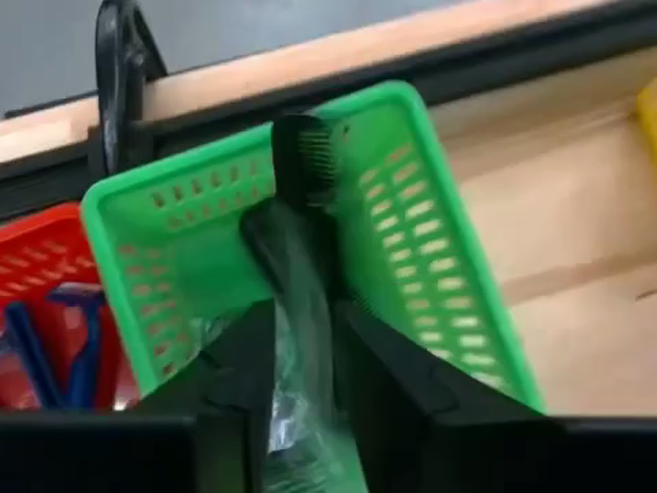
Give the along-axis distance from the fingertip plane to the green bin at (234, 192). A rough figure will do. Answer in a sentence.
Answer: Looking down the gripper's axis, the fingertips are behind the green bin at (234, 192) by 7 centimetres.
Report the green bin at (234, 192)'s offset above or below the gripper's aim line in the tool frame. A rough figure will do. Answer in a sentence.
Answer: In the tool frame, the up-or-down offset from the tool line to the green bin at (234, 192) is 2 centimetres up.
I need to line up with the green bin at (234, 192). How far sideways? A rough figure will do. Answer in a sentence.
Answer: The sideways correction needed to align the end effector with the green bin at (234, 192) is 2 centimetres left.
